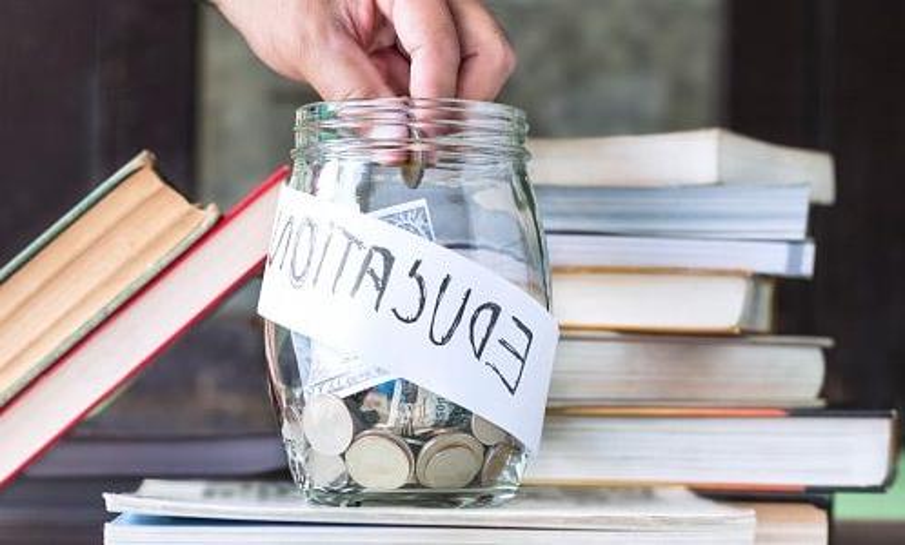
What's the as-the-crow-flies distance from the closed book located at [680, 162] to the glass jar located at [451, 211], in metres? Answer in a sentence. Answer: distance from the closed book located at [680, 162] to the glass jar located at [451, 211] is roughly 0.172 m
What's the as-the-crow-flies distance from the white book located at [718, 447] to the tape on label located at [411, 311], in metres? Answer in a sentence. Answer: distance from the white book located at [718, 447] to the tape on label located at [411, 311] is roughly 0.165 m
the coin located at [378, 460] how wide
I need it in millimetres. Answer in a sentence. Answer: To fit around the coin located at [378, 460], the fingers should spread 24 mm.
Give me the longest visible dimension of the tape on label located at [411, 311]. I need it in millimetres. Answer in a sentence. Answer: End to end, the tape on label located at [411, 311] spans about 109 mm.
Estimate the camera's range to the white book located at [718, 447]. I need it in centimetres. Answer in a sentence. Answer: Measured from the camera, the white book located at [718, 447] is 97.9 cm away.
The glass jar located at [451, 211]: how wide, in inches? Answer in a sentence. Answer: In reality, the glass jar located at [451, 211] is 4.0 in wide.
